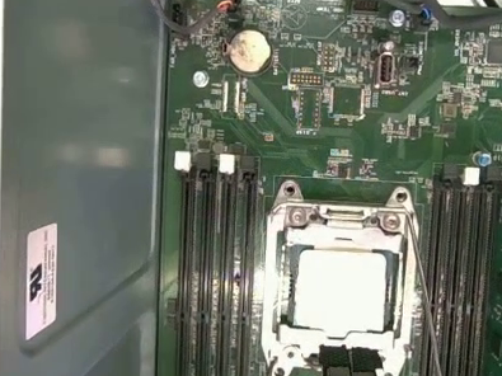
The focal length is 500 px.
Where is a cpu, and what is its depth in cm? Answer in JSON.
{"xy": [346, 287], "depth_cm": 25.0}
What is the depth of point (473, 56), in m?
0.252
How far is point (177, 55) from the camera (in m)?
0.248
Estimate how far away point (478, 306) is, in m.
0.258
